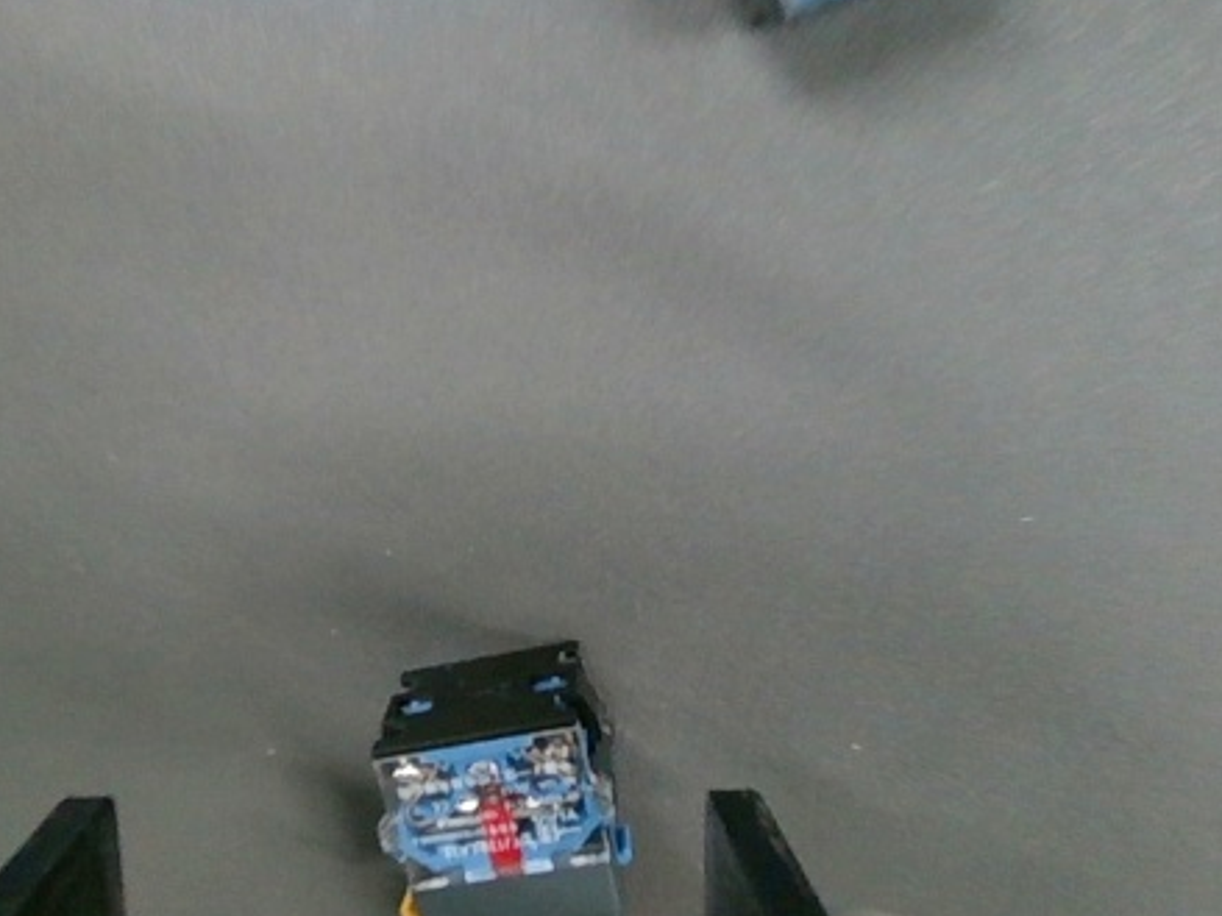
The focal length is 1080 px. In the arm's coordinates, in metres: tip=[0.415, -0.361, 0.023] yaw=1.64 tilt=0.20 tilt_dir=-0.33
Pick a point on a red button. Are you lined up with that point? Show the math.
Red button: at (510, 853)
Going straight down, the gripper lands at: (417, 871)
Offset right in the image ≈ 0.015 m
Offset up in the image ≈ 0.008 m
Image right, in the arm's axes = (cos(yaw), sin(yaw)) = (cos(1.64), sin(1.64)) = (-0.069, 0.998)
Image up, in the arm's axes = (-sin(yaw), cos(yaw)) = (-0.998, -0.069)
Move = offset right × image right + offset up × image up = 0.015 × (-0.069, 0.998) + 0.008 × (-0.998, -0.069) = (-0.009, 0.014) m
New position = tip + move = (0.415, -0.361) + (-0.009, 0.014) = (0.406, -0.347) m
Length of the move = √((-0.009)² + 0.014²) = 0.017 m
Lined up (within 0.02 m)? 0.017 < 0.02, so yes
